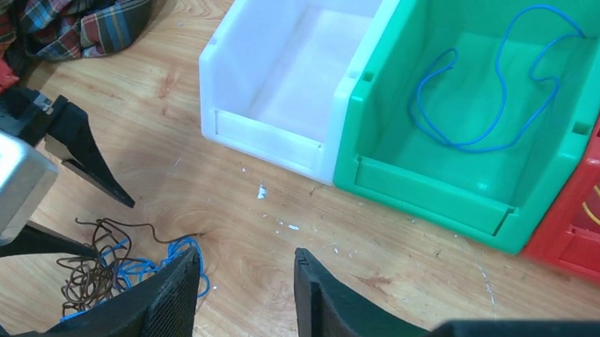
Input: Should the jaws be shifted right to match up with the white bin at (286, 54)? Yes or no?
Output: yes
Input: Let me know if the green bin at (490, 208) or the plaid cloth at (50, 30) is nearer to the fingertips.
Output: the green bin
